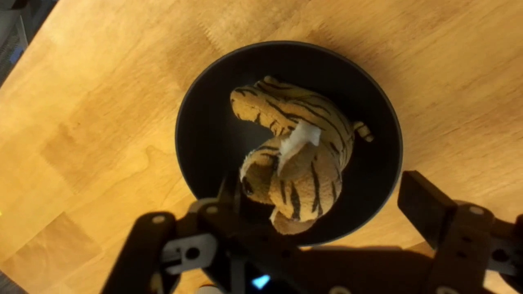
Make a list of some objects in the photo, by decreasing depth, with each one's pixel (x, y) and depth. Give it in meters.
black bowl: [211, 142]; 0.274 m
tiger plush toy: [297, 171]; 0.168 m

